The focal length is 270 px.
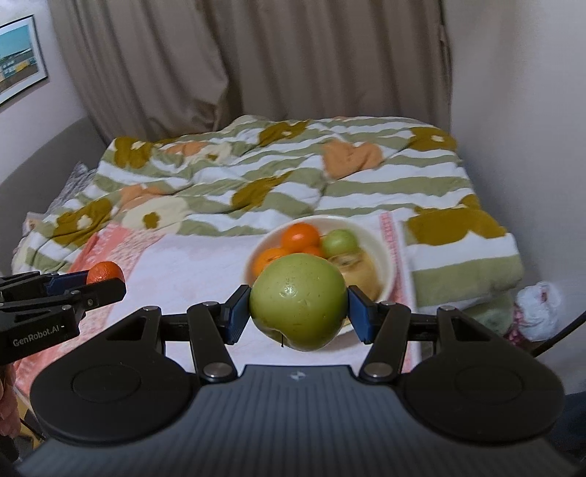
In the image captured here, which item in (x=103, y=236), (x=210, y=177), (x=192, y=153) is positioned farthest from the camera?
(x=192, y=153)

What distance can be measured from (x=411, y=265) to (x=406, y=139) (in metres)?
0.64

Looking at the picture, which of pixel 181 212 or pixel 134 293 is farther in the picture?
pixel 181 212

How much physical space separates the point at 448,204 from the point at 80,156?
6.248ft

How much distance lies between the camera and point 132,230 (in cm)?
57.7

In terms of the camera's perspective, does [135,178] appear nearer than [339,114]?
Yes

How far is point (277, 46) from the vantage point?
115.9 cm

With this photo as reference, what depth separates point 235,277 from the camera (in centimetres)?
40.1

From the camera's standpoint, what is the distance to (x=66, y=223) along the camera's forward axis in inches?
34.26

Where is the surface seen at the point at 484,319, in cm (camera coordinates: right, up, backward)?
(42.7, -21.3, -48.5)

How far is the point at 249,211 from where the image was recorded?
79.5 cm

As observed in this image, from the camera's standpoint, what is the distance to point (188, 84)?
47.49 inches

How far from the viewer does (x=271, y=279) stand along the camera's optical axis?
122mm

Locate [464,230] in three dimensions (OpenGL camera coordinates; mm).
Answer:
(343, -9, -485)

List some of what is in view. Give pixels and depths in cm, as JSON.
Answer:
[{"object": "pale pink cloth", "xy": [190, 264], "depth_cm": 43.8}]

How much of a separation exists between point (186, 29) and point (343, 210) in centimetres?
116.1

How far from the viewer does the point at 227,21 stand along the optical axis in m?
1.05

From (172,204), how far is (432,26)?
135.6 centimetres
